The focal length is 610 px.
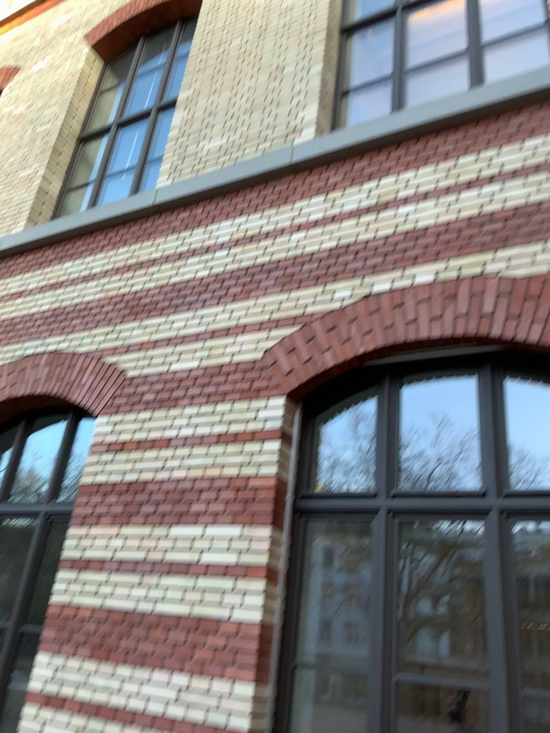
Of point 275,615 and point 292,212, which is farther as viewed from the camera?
point 292,212

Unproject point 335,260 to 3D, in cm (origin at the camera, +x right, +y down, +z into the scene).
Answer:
(40, -64, 395)

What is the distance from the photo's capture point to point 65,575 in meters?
3.86

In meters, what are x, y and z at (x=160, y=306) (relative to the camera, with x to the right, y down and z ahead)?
(-0.87, -0.40, 4.64)

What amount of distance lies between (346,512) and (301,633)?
700 mm

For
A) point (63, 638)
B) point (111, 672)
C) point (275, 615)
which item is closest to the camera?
point (275, 615)

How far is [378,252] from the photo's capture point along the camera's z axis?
3.81 m

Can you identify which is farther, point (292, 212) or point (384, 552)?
point (292, 212)

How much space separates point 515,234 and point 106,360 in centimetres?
300

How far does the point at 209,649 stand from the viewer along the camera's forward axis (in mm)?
3188

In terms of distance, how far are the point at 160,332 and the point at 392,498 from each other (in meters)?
2.14

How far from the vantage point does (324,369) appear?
12.0ft

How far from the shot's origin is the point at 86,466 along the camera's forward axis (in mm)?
4152

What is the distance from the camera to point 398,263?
370cm

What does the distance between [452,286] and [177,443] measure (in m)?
1.96

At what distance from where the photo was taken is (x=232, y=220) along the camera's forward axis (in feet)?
15.3

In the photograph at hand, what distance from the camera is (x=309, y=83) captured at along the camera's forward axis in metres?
4.66

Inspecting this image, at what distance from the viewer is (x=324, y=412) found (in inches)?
153

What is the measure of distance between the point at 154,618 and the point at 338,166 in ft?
10.4

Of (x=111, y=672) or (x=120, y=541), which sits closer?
(x=111, y=672)

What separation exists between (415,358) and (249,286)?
1.33 metres

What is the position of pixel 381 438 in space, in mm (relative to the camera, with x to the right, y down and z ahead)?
(614, 454, 3488)

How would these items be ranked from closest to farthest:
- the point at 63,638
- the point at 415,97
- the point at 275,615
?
the point at 275,615
the point at 63,638
the point at 415,97
